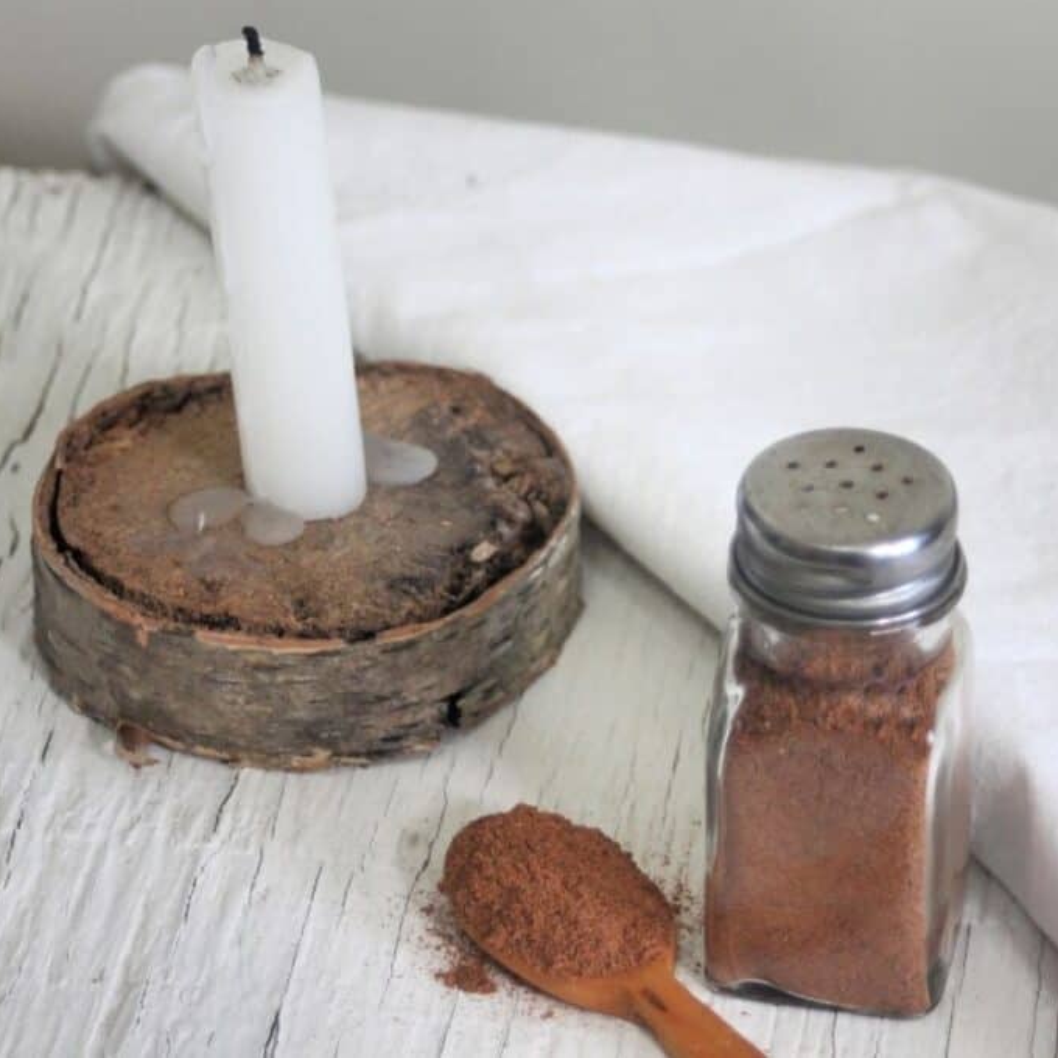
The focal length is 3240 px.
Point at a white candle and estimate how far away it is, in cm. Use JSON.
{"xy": [279, 279], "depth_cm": 59.8}
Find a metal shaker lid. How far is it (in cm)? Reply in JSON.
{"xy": [848, 531], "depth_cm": 53.2}
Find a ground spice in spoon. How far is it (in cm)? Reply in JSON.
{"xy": [554, 895], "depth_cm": 57.4}
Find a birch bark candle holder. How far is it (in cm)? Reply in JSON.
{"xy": [316, 596], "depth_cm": 60.5}
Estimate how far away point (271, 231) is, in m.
0.59
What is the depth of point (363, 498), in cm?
63.4
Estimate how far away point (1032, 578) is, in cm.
63.6
